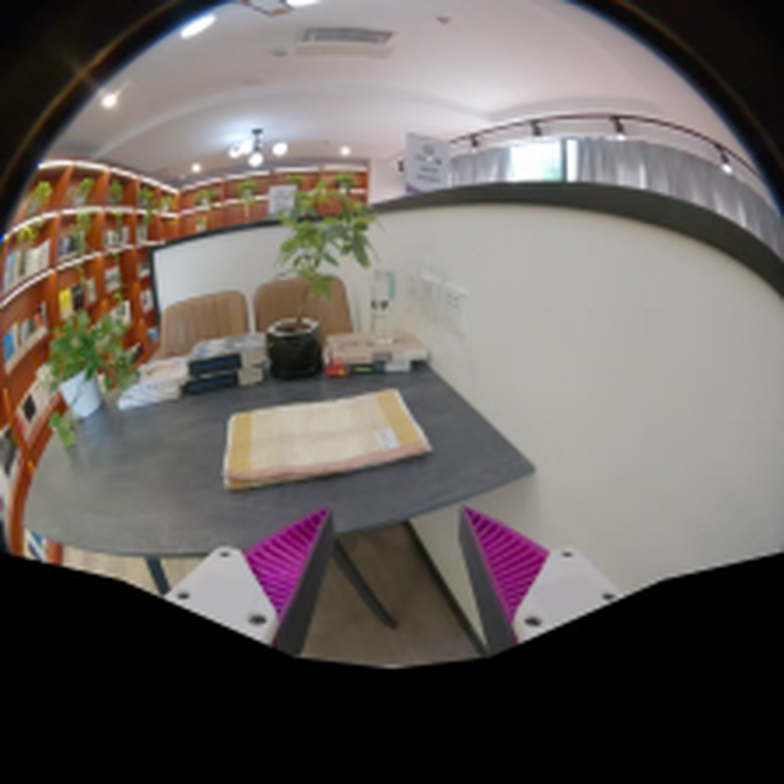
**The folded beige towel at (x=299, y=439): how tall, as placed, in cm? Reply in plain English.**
It's 2.3 cm tall.

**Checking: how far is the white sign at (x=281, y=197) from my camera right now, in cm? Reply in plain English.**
Its depth is about 141.5 cm.

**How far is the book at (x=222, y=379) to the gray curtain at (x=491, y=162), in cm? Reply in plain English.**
That's roughly 319.6 cm.

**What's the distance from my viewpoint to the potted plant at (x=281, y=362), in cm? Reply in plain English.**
Roughly 68.3 cm.

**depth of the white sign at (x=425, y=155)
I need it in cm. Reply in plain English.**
About 69.1 cm.

